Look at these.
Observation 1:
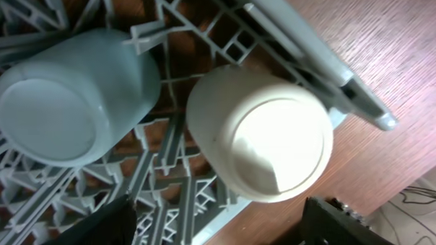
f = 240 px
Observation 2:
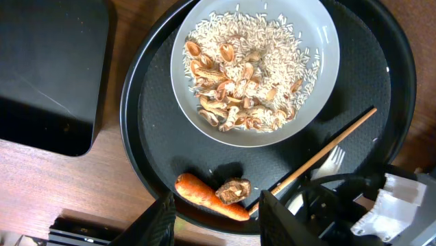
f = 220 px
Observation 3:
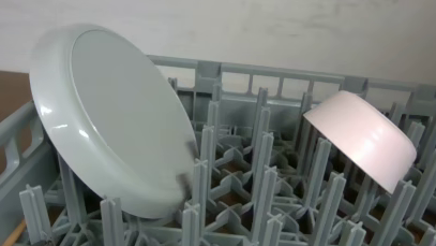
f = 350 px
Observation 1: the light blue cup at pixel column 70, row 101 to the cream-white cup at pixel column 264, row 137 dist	9.4cm.
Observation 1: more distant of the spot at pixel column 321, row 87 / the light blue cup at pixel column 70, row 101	The spot at pixel column 321, row 87.
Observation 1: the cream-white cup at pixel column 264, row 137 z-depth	10.7cm.
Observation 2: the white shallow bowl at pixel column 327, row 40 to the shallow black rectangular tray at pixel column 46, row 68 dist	32.2cm.
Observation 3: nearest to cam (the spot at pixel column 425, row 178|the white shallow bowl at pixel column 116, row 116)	The white shallow bowl at pixel column 116, row 116.
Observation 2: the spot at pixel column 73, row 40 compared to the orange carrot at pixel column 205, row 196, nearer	The spot at pixel column 73, row 40.
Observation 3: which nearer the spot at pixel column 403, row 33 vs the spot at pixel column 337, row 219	The spot at pixel column 337, row 219.
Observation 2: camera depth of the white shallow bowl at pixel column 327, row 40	24.5cm.
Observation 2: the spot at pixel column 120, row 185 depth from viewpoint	33.3cm.
